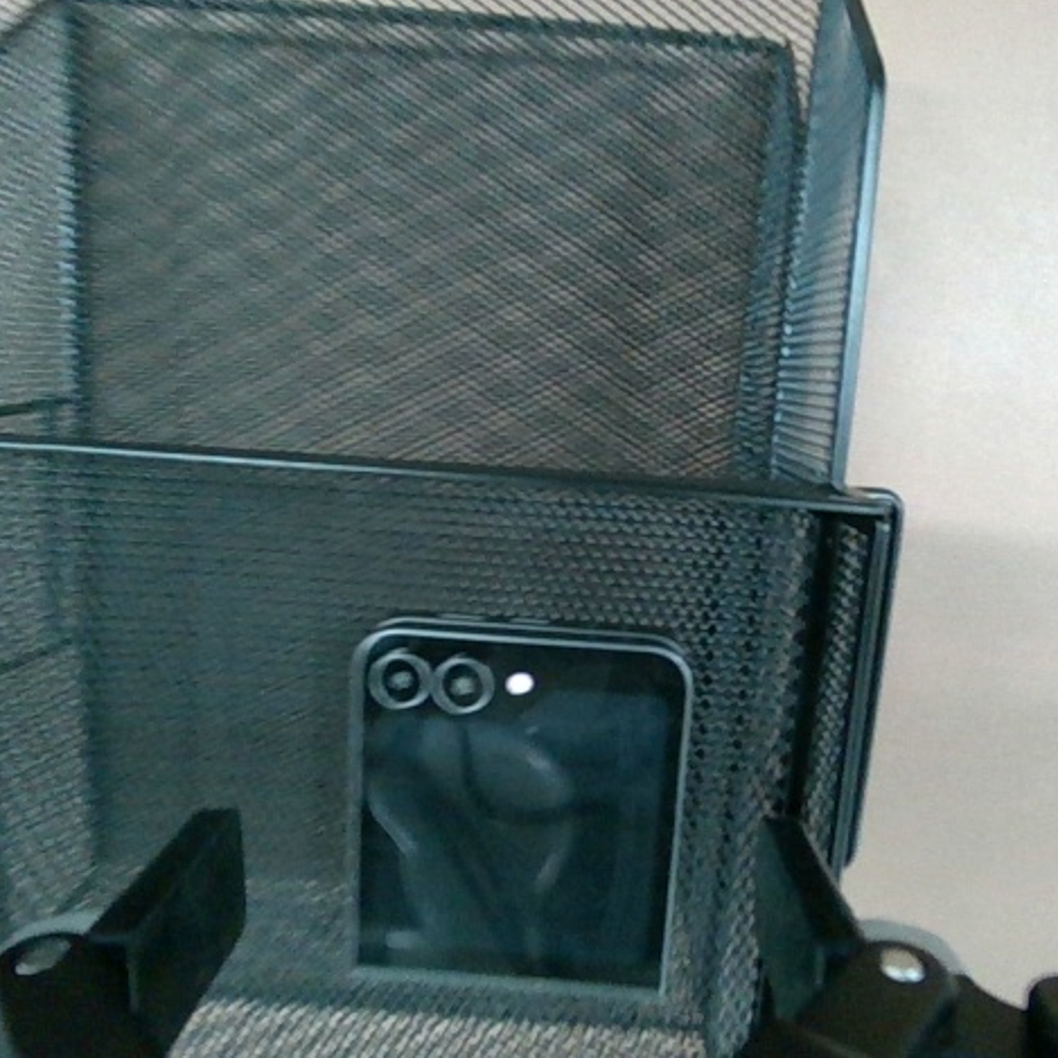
Query: What would you say the width of the folded phone is?
Result: 0.068 m
Query: So how far away from us is the folded phone in this picture?
Result: 0.188 m
